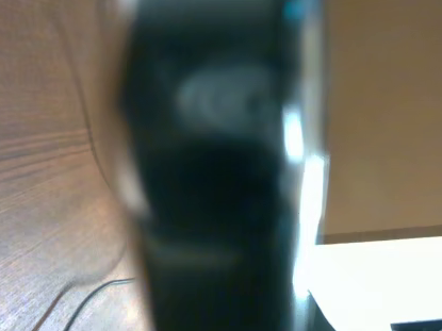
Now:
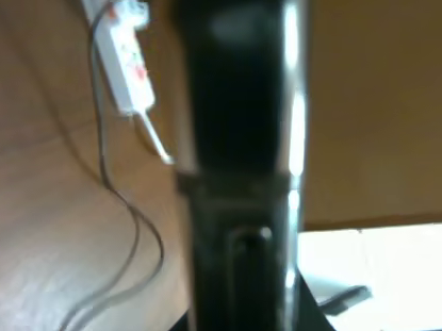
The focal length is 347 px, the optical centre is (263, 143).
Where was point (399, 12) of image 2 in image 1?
[353, 64]
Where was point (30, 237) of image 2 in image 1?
[77, 213]
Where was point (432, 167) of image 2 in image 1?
[376, 192]
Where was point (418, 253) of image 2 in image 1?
[364, 282]
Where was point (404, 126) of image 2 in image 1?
[354, 156]
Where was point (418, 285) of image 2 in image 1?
[363, 314]
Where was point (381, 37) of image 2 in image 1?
[338, 83]
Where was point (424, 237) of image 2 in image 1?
[370, 267]
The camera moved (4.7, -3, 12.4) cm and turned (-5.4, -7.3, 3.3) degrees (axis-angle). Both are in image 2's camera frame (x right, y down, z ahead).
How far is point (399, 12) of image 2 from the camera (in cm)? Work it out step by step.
Match in image 1: (353, 64)
Lens distortion: small
With the camera's turn undone = (353, 64) rotated by (5.4, 7.3, -3.3) degrees = (399, 18)
Disparity in y = 18 - 12 = 6 px, too small to triangulate
Depth ≈ 70.9 cm
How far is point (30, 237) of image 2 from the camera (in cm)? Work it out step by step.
Match in image 1: (77, 213)
Lens distortion: small
With the camera's turn undone = (77, 213) rotated by (5.4, 7.3, -3.3) degrees = (136, 185)
Disparity in x = 136 - 30 = 106 px
Pixels from centre = 136 - 263 = -127 px
Depth = (focal length * move right - pixels from centre * move ahead) / disparity = (347 * 4.7 - (-127) * 12.4) / 106 = (1630.9 - (-1574.8)) / 106 = 3205.7 / 106 = 30.2 cm
